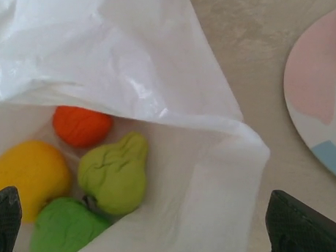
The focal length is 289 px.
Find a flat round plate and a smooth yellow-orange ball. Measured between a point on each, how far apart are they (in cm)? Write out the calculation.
Flat round plate: at (326, 101), depth: about 29.0 cm
Smooth yellow-orange ball: at (30, 170), depth: about 26.9 cm
Difference in the image plane: about 29.9 cm
Depth difference = 29.0 - 26.9 = 2.1 cm
Total distance = sqrt(difference in the image plane^2 + depth difference^2) = sqrt(29.9^2 + 2.1^2) = 30.0 cm
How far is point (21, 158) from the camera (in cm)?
27.7
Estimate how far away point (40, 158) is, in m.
0.278
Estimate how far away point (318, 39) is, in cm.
32.4
